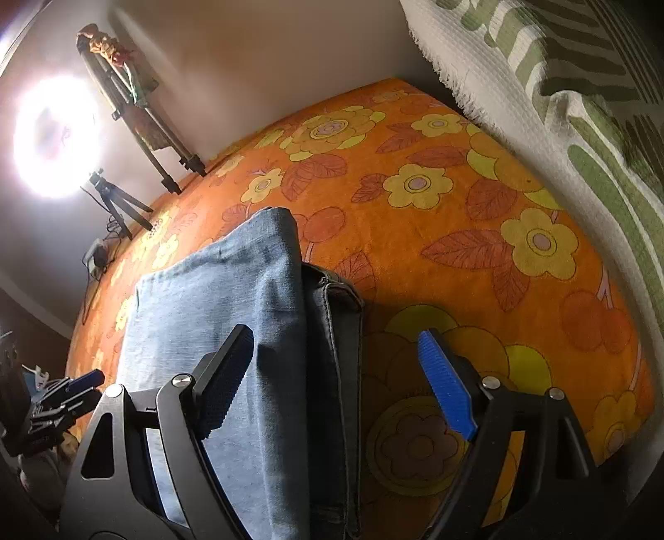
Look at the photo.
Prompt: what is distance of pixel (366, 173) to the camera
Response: 10.0 inches

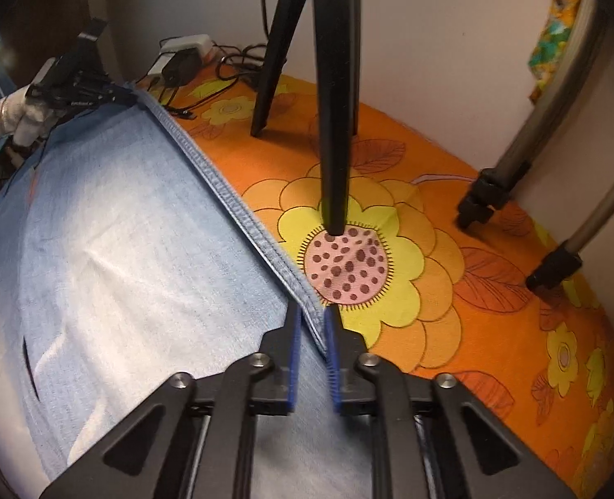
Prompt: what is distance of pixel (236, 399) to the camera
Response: 2.4 inches

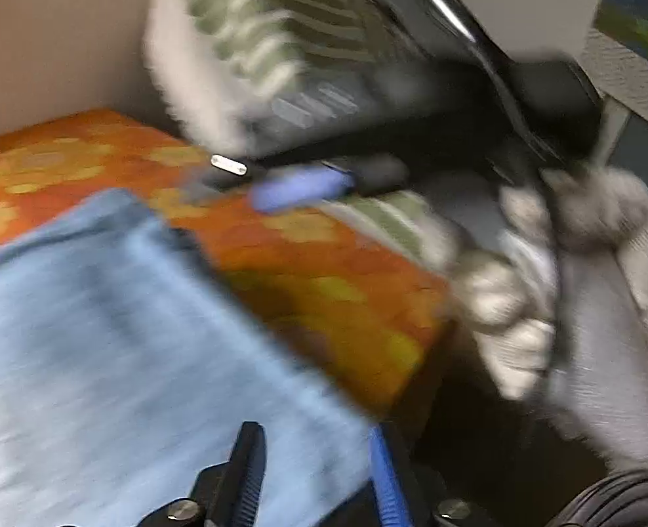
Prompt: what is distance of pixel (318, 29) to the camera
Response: 22.3 inches

